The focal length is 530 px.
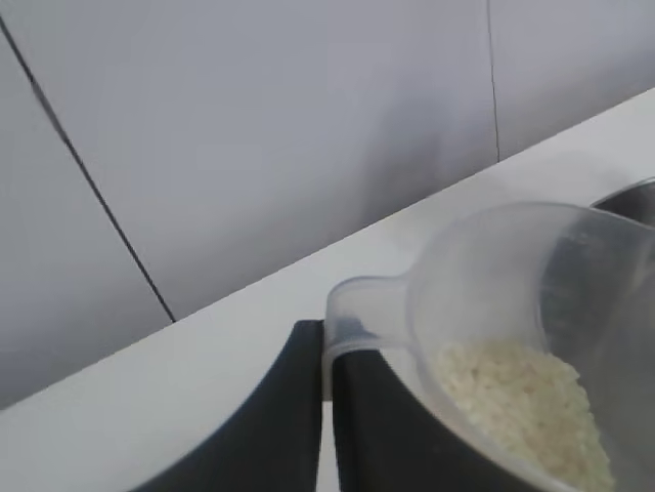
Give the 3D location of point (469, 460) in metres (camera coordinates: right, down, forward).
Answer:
(0.017, 0.029, 0.067)

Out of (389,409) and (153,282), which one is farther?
(153,282)

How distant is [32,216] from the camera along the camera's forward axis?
0.414 meters

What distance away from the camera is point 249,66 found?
43.9cm

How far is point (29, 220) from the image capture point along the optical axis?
0.414 meters

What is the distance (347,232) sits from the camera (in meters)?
0.561

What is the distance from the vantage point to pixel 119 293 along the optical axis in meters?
0.475

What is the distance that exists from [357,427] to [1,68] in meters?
0.396

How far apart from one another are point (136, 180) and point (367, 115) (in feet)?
0.723

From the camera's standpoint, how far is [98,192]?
429 millimetres

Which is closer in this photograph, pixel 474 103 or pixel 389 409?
pixel 389 409

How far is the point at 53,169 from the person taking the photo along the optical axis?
16.00 inches

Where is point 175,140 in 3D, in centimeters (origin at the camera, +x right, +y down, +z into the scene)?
(-13.1, -7.5, 43.7)

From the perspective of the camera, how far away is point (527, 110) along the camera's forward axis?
1.991ft

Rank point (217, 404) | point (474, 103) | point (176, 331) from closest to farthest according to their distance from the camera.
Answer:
point (217, 404) → point (176, 331) → point (474, 103)

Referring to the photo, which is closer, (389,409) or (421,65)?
(389,409)

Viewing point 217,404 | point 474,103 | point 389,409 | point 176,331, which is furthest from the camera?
point 474,103

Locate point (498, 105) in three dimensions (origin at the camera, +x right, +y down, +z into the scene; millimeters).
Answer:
(182, -140, 586)

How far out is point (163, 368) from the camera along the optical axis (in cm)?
40.0

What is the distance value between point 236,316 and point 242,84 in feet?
0.629

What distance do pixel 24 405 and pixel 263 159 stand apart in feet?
0.894

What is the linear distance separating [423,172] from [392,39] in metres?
0.148

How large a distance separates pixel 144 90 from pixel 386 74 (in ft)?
0.717
